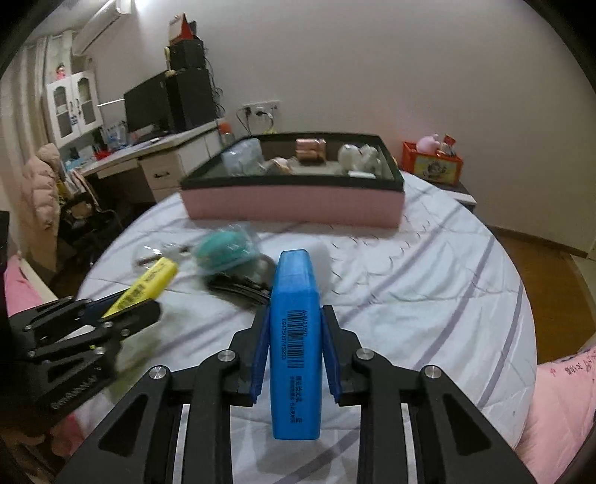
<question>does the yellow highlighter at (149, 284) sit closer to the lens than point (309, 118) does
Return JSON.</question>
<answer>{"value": true}</answer>
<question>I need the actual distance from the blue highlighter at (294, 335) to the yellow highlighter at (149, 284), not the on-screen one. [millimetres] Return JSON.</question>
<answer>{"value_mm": 117}</answer>
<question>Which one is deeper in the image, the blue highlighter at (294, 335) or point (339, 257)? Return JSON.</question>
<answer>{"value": "point (339, 257)"}</answer>
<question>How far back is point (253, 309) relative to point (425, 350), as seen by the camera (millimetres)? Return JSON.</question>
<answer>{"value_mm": 45}</answer>
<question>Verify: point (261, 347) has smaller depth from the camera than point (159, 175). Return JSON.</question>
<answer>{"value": true}</answer>
